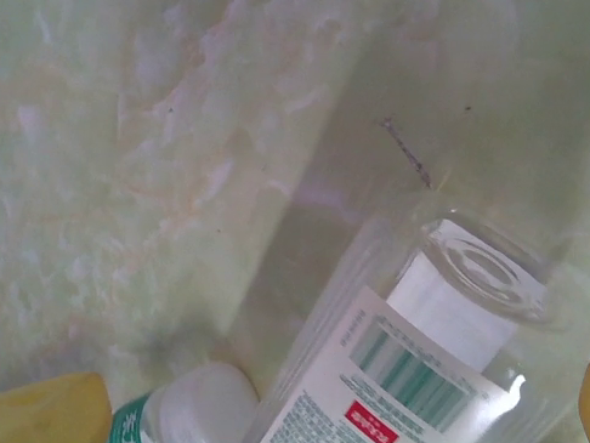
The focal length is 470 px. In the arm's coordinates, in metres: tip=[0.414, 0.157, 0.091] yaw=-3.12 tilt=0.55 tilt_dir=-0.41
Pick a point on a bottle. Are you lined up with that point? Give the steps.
Bottle: pixel (437, 357)
Where the gripper would land: (367, 366)
Offset right in the picture ≈ 0.015 m
Offset up in the picture ≈ 0.006 m
Picture right, in the arm's axes = (cos(yaw), sin(yaw)) = (cos(-3.12), sin(-3.12)) = (-1.000, -0.022)
Picture up, in the arm's axes = (-sin(yaw), cos(yaw)) = (0.022, -1.000)
Move = offset right * picture right + offset up * picture up = 0.015 * (-1.000, -0.022) + 0.006 * (0.022, -1.000) = (-0.015, -0.006) m
New position = tip + move = (0.414, 0.157) + (-0.015, -0.006) = (0.399, 0.151) m
Length of the move = sqrt((-0.015)^2 + (-0.006)^2) = 0.016 m
Lined up (within 0.02 m)? 0.016 < 0.02, so yes
